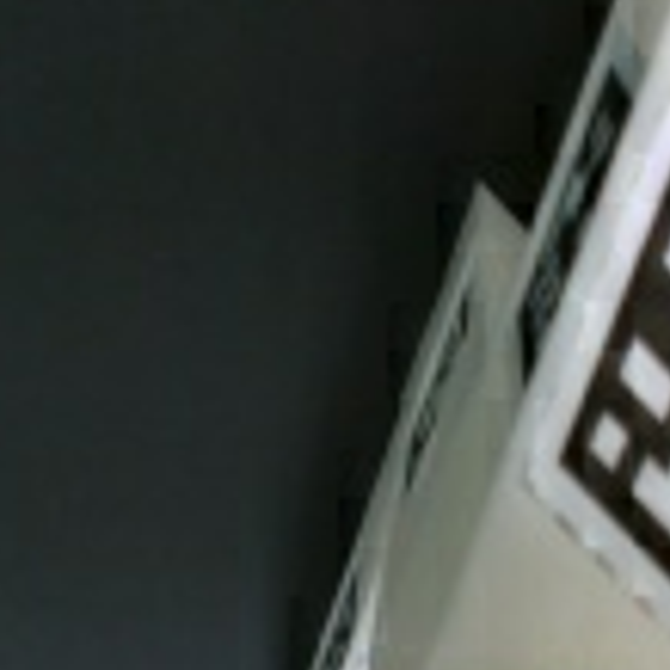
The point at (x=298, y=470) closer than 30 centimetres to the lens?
Yes

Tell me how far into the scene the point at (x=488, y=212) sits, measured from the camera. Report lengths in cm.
18

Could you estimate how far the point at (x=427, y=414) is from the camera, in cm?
16

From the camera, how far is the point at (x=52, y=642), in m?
0.22

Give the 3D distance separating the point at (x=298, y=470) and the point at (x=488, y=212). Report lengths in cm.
5

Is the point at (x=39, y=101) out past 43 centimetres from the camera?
No

